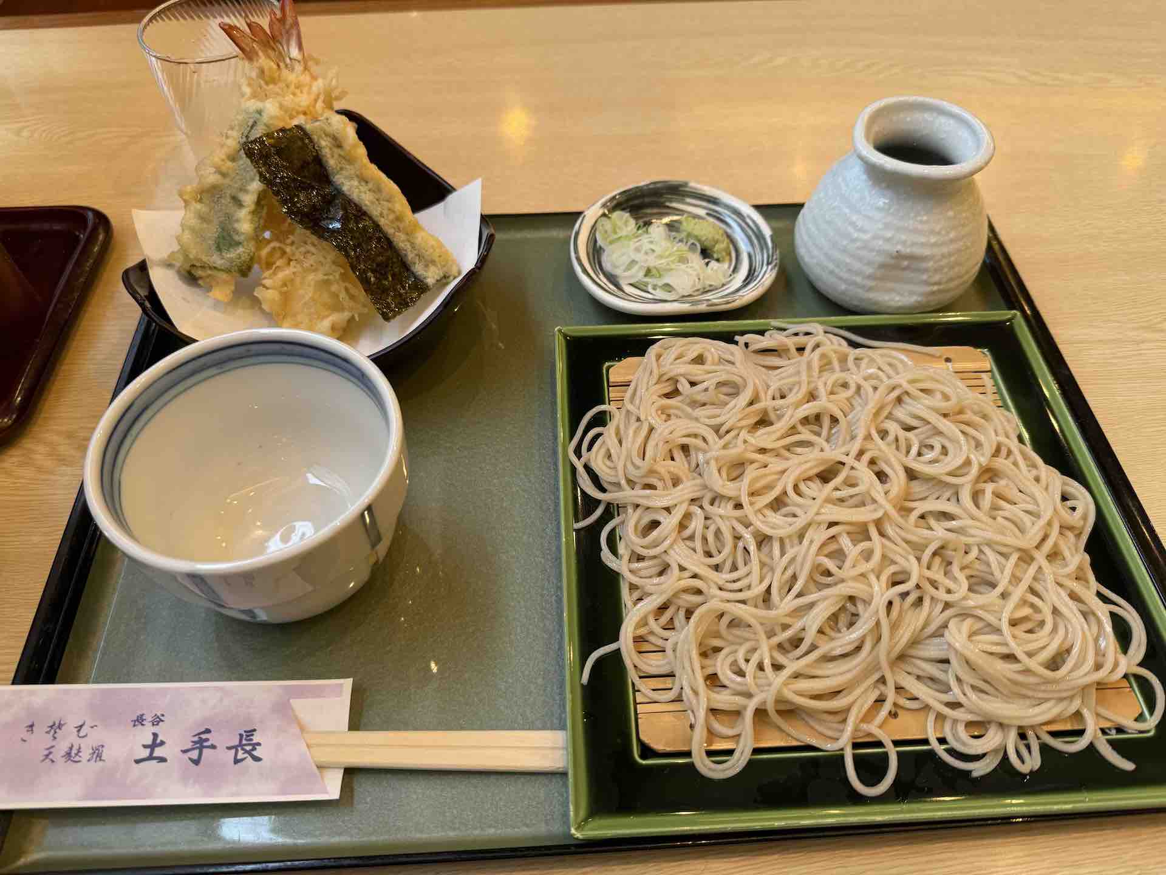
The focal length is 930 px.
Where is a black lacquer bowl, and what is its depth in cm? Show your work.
Pixel: (419, 201)
Endpoints: (139, 306), (485, 219)
Size in pixels = √((485 − 139)² + (306 − 219)²) = 357 px
Physical size ≈ 18.5 cm
Distance = focal length × physical size ÷ size in pixels = 930 × 18.5 ÷ 357 = 48.2 cm
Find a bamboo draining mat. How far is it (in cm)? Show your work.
Pixel: (902, 720)
Endpoints: (640, 739), (999, 403)
Size in pixels = √((999 − 640)² + (739 − 403)²) = 492 px
Physical size ≈ 17.9 cm
Distance = focal length × physical size ÷ size in pixels = 930 × 17.9 ÷ 492 = 33.8 cm
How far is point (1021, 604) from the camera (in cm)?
35.2
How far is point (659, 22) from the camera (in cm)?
68.4
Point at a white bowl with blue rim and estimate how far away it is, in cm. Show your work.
Pixel: (252, 473)
Endpoints: (84, 482), (406, 463)
Size in pixels = √((406 − 84)² + (482 − 463)²) = 323 px
Physical size ≈ 12.2 cm
Distance = focal length × physical size ÷ size in pixels = 930 × 12.2 ÷ 323 = 35.1 cm
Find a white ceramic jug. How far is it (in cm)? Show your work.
Pixel: (899, 209)
Endpoints: (852, 309), (953, 104)
Size in pixels = √((953 − 852)² + (309 − 104)²) = 229 px
Physical size ≈ 10.8 cm
Distance = focal length × physical size ÷ size in pixels = 930 × 10.8 ÷ 229 = 43.9 cm
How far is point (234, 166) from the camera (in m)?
0.41
